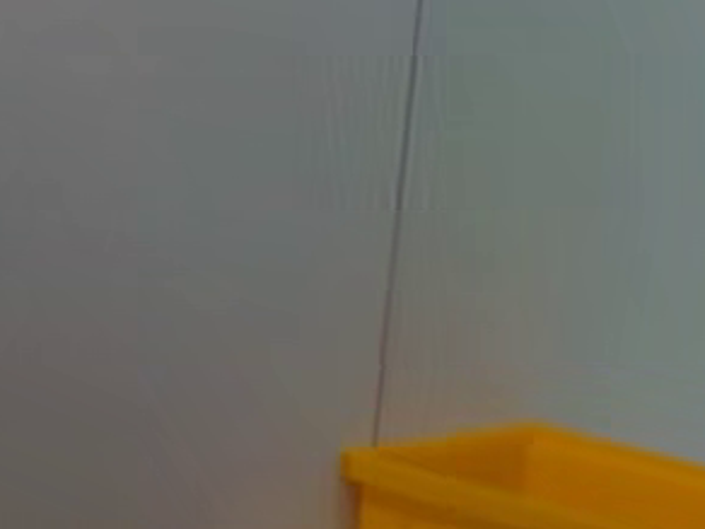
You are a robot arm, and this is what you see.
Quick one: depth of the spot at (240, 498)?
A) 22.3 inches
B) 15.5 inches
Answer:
A
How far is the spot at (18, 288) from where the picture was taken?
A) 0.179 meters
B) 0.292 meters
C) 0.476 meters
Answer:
C
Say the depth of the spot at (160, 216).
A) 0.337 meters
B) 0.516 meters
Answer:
B
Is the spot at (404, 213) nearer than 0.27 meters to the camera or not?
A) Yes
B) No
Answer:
B
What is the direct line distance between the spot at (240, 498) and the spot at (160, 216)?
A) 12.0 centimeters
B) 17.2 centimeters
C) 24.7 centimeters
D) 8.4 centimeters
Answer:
A
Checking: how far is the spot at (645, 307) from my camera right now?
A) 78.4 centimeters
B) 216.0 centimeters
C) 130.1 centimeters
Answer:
A
